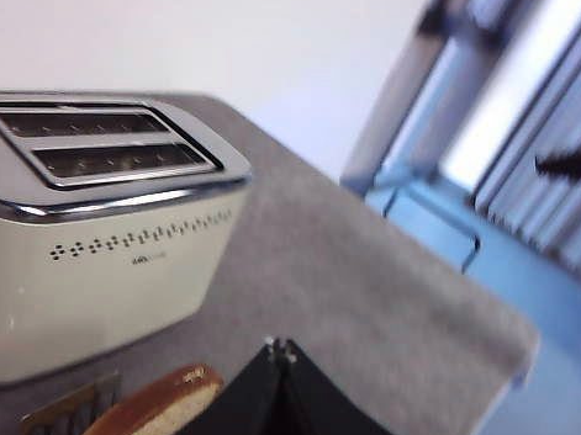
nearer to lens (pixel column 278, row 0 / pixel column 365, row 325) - pixel column 365, row 325
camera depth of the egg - not in this picture
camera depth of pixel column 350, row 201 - 39.2 in
